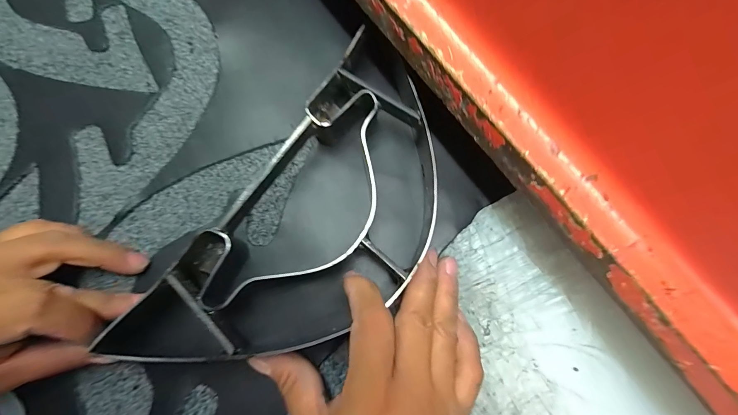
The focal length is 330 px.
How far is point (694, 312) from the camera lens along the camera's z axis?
5.88 inches

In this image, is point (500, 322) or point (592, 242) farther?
point (500, 322)

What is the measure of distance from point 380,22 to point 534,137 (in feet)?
0.38

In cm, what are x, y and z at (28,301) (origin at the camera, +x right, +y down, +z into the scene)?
(-16.4, 4.5, 15.7)

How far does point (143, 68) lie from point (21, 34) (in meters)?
0.10

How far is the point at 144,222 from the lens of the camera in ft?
0.73

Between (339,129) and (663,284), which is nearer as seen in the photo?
(663,284)

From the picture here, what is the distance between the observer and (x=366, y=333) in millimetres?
165

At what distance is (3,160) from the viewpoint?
22.7 centimetres

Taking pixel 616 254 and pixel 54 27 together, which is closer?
pixel 616 254

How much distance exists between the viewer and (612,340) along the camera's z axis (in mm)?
215

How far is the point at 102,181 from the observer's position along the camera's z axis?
8.99 inches

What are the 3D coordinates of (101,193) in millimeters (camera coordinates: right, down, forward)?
(-185, -10, 226)

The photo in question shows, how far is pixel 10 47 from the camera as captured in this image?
0.25 meters

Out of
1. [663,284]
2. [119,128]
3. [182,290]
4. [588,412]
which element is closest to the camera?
[663,284]

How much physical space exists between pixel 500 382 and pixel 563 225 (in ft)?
0.36

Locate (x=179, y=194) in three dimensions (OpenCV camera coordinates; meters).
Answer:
(-0.132, -0.009, 0.229)

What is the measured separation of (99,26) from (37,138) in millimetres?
97

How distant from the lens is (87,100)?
241 millimetres

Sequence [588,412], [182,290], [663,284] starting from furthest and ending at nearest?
[588,412]
[182,290]
[663,284]

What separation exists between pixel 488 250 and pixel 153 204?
0.23 metres

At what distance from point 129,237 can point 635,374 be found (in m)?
0.34

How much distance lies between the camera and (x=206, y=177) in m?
0.23
